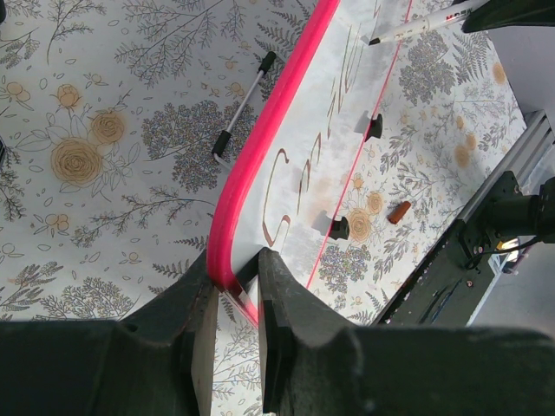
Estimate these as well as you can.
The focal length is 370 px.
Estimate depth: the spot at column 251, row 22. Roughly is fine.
0.41m.
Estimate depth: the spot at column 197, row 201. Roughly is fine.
0.36m.
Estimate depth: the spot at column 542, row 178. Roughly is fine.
0.77m.
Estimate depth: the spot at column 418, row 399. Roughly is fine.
0.03m.
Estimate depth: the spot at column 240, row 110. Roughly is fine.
0.39m.
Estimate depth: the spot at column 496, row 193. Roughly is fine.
0.65m.
